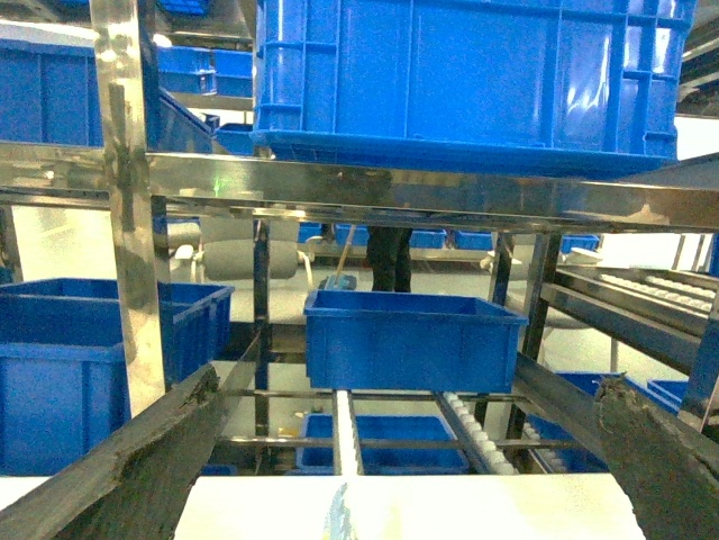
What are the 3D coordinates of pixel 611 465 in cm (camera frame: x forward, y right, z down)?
(9.3, 5.0, 3.9)

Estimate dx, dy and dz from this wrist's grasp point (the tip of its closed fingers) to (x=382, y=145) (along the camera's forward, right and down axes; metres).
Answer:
(0.303, 0.003, -0.143)

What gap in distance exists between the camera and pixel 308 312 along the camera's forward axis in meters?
0.89

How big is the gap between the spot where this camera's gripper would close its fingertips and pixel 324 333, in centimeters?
81.8

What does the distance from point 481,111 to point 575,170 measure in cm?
11.6

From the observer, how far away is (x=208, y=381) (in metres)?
0.09

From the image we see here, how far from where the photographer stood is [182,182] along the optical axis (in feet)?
1.33

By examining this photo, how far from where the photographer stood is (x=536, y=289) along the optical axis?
46.48 inches

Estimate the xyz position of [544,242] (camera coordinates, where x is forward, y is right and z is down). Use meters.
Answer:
(1.143, 0.445, -0.093)

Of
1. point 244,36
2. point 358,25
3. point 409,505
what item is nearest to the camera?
point 358,25

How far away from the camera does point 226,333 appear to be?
1.14m

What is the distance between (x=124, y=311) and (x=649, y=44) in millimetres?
556

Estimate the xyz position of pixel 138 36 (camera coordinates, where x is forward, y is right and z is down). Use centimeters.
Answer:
(37.2, -19.1, -20.1)

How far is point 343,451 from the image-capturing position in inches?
26.64

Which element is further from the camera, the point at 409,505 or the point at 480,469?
the point at 480,469

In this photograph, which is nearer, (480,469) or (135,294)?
(135,294)

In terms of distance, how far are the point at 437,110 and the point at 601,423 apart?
359 mm

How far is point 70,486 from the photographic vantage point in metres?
0.07

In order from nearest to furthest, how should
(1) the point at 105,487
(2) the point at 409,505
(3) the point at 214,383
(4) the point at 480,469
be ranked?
(1) the point at 105,487, (3) the point at 214,383, (2) the point at 409,505, (4) the point at 480,469

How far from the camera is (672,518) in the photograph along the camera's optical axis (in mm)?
78

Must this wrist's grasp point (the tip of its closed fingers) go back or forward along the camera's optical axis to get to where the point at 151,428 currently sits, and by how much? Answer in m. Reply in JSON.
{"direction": "back", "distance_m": 0.025}

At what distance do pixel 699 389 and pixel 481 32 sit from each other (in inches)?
18.92

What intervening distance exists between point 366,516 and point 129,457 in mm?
453

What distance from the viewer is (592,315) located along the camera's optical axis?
977mm

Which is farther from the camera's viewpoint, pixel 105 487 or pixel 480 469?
pixel 480 469

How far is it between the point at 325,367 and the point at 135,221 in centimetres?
57.3

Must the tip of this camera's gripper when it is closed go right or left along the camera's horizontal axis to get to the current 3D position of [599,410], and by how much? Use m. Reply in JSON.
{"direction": "right", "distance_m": 0.042}
